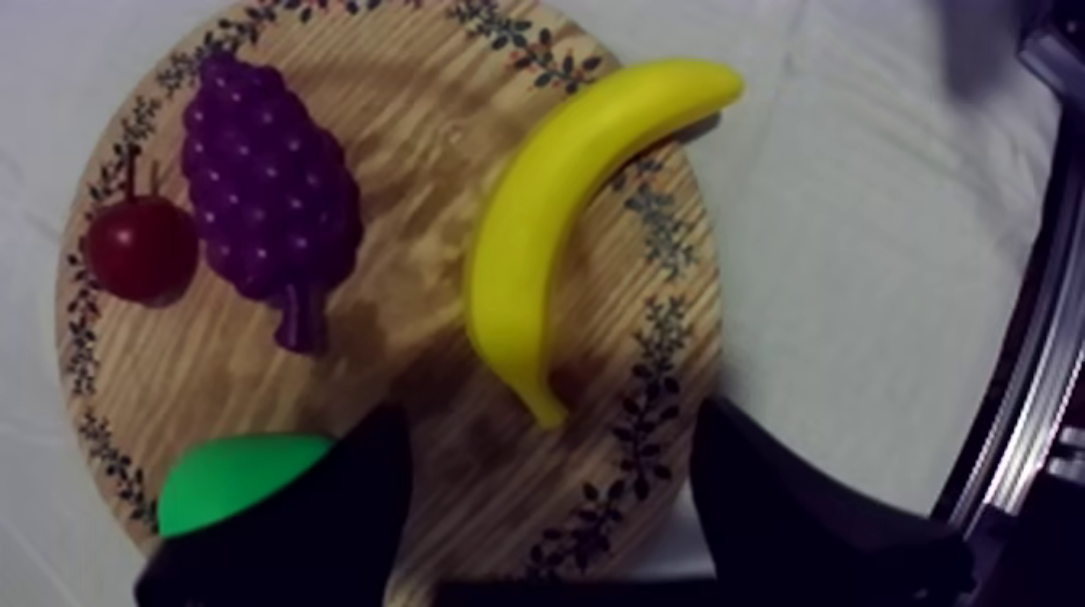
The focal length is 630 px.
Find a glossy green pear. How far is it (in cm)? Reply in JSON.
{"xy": [236, 481], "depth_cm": 21.2}
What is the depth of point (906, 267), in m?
0.253
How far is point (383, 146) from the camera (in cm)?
26.5
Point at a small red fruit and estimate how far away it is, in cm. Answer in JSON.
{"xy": [138, 251], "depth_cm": 23.2}
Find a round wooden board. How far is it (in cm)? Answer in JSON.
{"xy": [404, 347], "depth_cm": 26.2}
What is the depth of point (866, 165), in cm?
25.6
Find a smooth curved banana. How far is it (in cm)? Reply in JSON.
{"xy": [549, 226], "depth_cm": 22.6}
